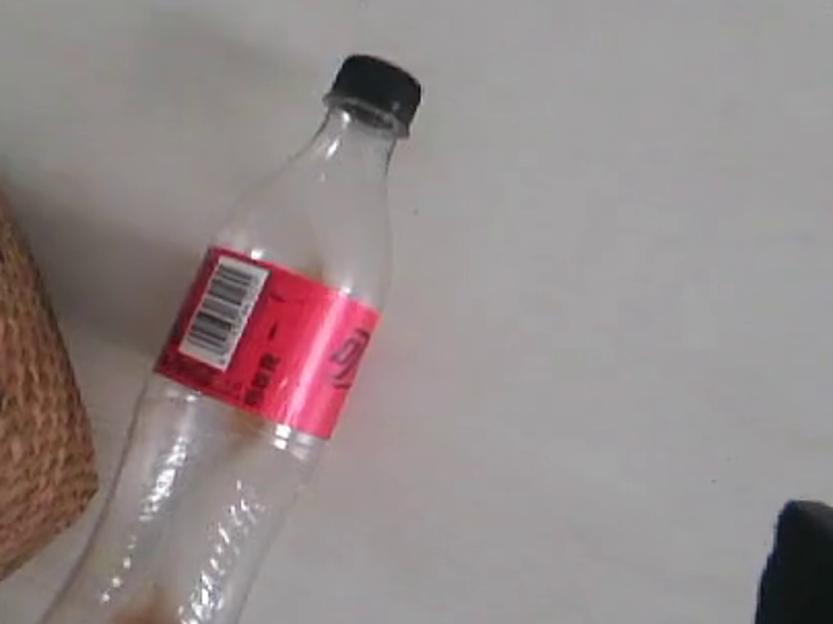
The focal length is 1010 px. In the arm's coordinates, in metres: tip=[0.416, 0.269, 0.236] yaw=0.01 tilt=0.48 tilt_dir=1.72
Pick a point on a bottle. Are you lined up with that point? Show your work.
Bottle: at (244, 398)
Going straight down, the gripper lands at: (417, 477)
Error right in the image ≈ -0.052 m
Error up in the image ≈ 0.026 m
Image right, in the arm's axes = (cos(yaw), sin(yaw)) = (cos(0.01), sin(0.01)) = (1.000, 0.010)
Image up, in the arm's axes = (-sin(yaw), cos(yaw)) = (-0.010, 1.000)
Move = error right · image right + error up · image up = -0.052 · (1.000, 0.010) + 0.026 · (-0.010, 1.000) = (-0.052, 0.025) m
New position = tip + move = (0.416, 0.269) + (-0.052, 0.025) = (0.364, 0.294) m
Length of the move = √((-0.052)² + 0.025²) = 0.058 m
Lined up (within 0.02 m)? 0.058 ≥ 0.02, so no
